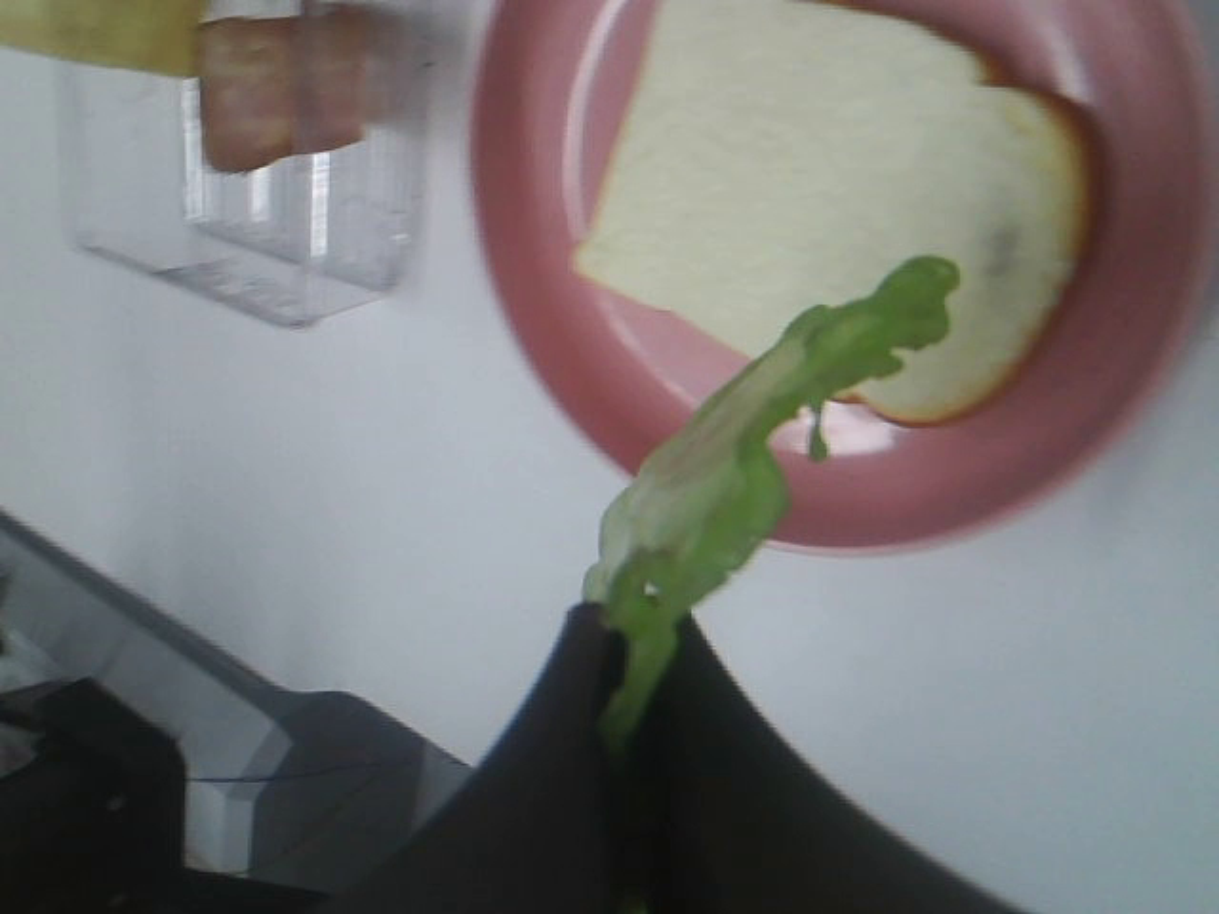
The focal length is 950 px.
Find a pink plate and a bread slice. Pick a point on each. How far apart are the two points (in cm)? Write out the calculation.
Pink plate: at (629, 370), depth ≈ 31.8 cm
Bread slice: at (810, 143), depth ≈ 25.8 cm
Gap in the image plane ≈ 7.5 cm
Depth gap = 31.8 - 25.8 = 6.0 cm
Straight-line distance = sqrt(gap in the image plane^2 + depth gap^2) = sqrt(7.5^2 + 6.0^2) = 9.6 cm
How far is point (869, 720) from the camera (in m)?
0.315
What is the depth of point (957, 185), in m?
0.242
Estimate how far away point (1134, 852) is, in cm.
28.2
